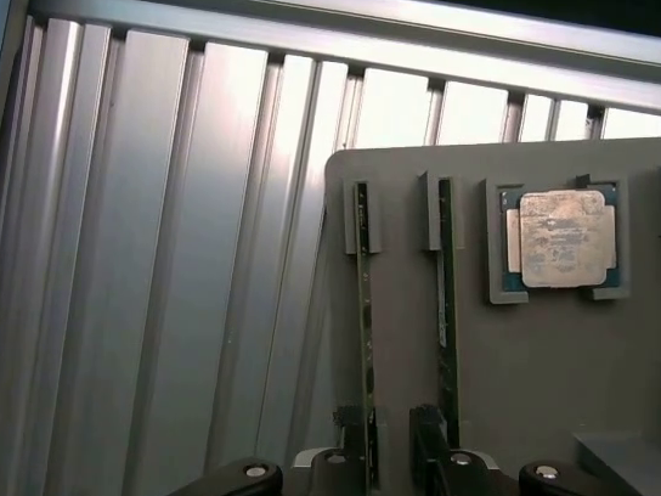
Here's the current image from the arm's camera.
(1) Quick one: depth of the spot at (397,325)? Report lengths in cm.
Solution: 22.6 centimetres.
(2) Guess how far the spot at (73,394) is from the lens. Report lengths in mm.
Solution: 243 millimetres.
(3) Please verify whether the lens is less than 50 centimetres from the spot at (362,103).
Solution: Yep.
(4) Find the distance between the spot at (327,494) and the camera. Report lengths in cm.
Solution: 8.8 centimetres.
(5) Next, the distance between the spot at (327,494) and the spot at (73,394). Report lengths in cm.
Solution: 20.3 centimetres.
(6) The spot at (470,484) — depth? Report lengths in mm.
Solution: 87 millimetres.
